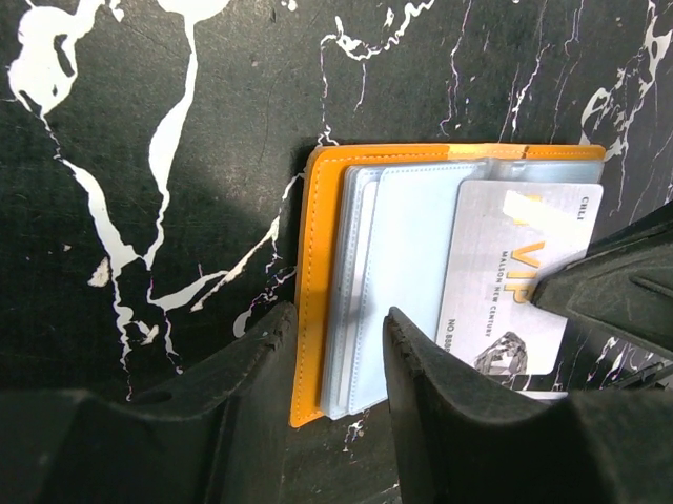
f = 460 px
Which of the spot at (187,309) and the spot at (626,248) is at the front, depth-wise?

spot at (187,309)

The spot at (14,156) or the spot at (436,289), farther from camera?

spot at (436,289)

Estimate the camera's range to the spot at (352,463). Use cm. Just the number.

21

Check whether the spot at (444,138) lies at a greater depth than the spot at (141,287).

yes

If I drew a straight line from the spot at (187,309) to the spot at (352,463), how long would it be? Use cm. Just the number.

12

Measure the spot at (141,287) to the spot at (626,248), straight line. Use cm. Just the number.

17

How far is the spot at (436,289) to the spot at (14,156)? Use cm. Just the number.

14

